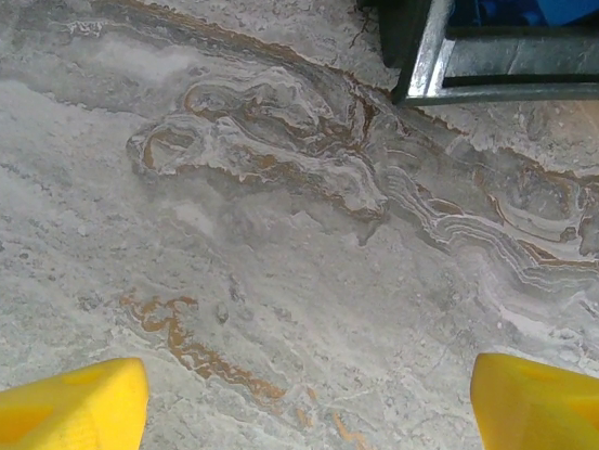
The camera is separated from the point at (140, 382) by 91 mm.
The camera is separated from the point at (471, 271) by 187 mm.
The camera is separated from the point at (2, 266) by 148 mm.
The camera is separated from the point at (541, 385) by 73 mm.
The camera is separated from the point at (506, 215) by 193 mm.
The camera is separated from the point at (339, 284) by 174 mm.
